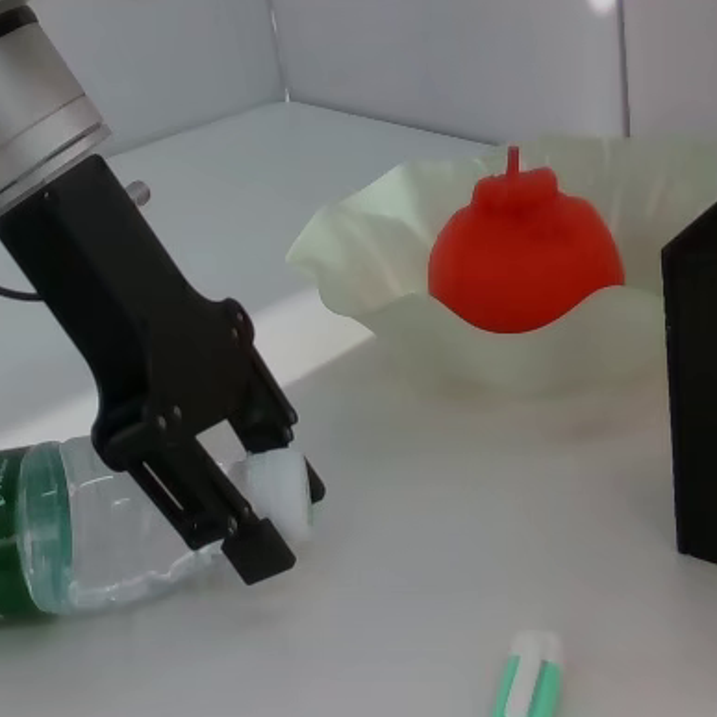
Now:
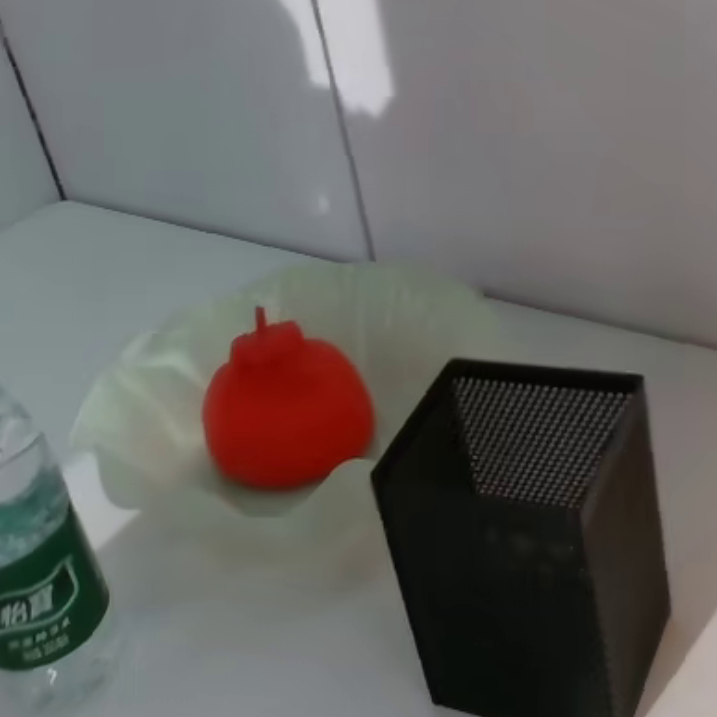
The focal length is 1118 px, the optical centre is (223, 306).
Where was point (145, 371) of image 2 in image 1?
[369, 216]
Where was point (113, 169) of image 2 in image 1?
[346, 64]
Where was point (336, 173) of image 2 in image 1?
[603, 58]
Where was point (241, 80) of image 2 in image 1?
out of view
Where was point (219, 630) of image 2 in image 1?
[424, 461]
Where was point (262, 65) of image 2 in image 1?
out of view
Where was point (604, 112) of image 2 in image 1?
out of view
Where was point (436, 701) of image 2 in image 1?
[682, 548]
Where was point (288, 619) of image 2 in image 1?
[504, 459]
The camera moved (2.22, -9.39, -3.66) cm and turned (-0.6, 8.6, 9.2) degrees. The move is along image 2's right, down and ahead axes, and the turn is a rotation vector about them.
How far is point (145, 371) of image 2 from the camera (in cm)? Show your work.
Same point in image 1: (369, 216)
Lens distortion: small
Corrected for the turn = (369, 216) rotated by (0.6, -8.6, -9.2) degrees = (184, 196)
Shift in y = 196 - 371 = -175 px
Pixels from centre = 196 - 306 = -110 px
Depth = (focal length × move down - pixels from centre × move ahead) / shift = (1118 × (-9.39) - (-110) × (-3.66)) / (-175) = (-10498.02 - 402.6) / (-175) = -10900.62 / (-175) = 62.3 cm
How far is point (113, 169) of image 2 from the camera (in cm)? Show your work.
Same point in image 1: (346, 64)
Lens distortion: small
Corrected for the turn = (346, 64) rotated by (0.6, -8.6, -9.2) degrees = (137, 49)
Shift in y = 49 - 169 = -120 px
Pixels from centre = 49 - 306 = -257 px
Depth = (focal length × move down - pixels from centre × move ahead) / shift = (1118 × (-9.39) - (-257) × (-3.66)) / (-120) = (-10498.02 - 940.62) / (-120) = -11438.64 / (-120) = 95.3 cm
